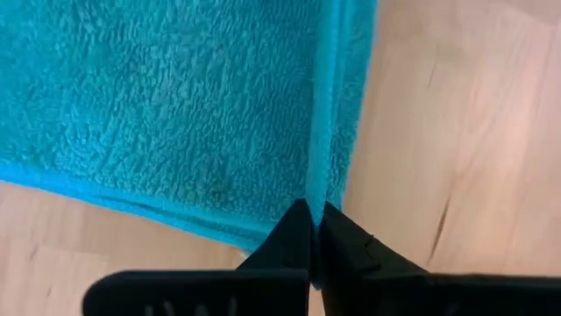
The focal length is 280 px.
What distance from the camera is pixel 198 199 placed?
0.117 meters

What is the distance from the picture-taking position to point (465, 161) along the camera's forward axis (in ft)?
0.460

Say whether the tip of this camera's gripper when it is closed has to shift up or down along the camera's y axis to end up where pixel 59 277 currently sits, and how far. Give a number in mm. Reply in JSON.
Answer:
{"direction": "down", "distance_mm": 25}

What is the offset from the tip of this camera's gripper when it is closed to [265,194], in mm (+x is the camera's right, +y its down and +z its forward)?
(-18, -5, 12)

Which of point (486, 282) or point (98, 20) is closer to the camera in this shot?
point (486, 282)

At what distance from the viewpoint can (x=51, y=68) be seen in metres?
0.106

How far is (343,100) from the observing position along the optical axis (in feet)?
0.414

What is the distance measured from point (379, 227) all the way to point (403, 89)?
0.215 feet

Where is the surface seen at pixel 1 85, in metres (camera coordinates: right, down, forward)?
(-0.102, -0.027, 0.102)

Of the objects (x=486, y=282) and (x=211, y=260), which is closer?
(x=486, y=282)

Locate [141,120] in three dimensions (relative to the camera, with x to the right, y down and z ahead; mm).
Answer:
(-56, -16, 113)

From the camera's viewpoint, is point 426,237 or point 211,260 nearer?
point 211,260

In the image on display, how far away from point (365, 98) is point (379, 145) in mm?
22

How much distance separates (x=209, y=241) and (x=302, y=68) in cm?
8.3

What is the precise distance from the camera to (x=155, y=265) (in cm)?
11.3

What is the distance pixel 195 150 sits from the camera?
117 mm

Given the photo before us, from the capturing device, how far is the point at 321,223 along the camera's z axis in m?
0.081

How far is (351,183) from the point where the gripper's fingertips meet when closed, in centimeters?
2.9

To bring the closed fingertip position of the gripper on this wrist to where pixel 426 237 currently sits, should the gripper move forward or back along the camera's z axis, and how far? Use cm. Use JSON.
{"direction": "forward", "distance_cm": 2.8}

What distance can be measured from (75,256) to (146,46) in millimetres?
85

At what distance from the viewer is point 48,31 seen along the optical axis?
105 millimetres

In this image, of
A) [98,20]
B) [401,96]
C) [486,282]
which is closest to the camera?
[486,282]

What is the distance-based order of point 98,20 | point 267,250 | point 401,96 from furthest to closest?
point 401,96 → point 98,20 → point 267,250

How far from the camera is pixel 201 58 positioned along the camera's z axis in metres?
0.115

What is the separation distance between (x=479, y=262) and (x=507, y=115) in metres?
0.077

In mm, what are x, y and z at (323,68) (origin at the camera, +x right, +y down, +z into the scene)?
(17, -40, 124)

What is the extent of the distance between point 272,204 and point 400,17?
0.104 metres
